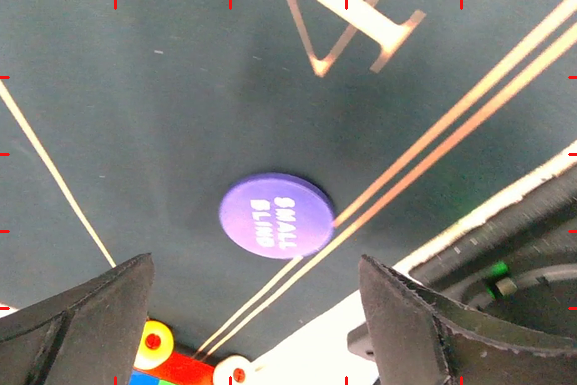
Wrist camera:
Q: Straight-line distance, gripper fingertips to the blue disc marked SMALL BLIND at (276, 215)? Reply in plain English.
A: About 0.021 m straight-line.
